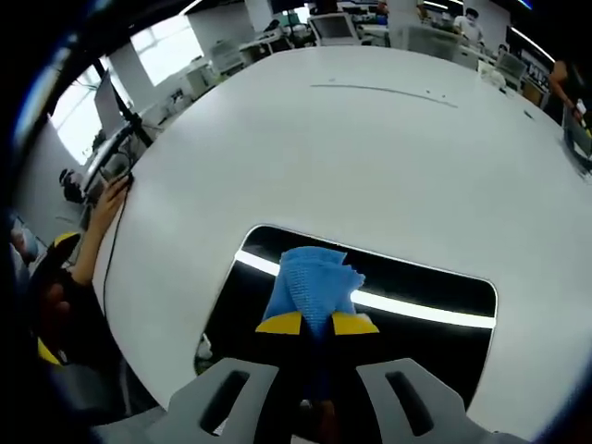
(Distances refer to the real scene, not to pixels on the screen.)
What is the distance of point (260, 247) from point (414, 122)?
0.259m

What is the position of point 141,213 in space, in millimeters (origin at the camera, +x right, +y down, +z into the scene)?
(-286, -23, 242)

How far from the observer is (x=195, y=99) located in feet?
10.043

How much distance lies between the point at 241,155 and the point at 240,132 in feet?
0.225

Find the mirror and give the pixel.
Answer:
(416, 282)

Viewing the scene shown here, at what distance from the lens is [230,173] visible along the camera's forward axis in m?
0.226

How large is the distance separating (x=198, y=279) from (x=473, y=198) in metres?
0.290

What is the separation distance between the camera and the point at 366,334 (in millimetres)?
77

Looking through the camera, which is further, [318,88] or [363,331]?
[318,88]

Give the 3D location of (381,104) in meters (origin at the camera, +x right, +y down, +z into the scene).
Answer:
(0.118, -0.197, 0.252)

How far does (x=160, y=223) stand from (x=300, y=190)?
0.660 ft

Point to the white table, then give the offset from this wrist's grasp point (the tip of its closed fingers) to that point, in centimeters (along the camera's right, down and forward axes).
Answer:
[370,148], offset (6.0, -14.5, 7.5)

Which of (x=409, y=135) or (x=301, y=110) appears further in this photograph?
(x=301, y=110)

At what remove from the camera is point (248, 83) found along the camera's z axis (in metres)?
0.434

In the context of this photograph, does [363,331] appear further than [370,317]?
No

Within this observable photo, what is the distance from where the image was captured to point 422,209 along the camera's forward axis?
15.5 cm

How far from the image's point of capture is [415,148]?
192 millimetres

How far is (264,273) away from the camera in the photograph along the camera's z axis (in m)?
0.150

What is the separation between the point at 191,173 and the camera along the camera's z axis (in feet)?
0.823
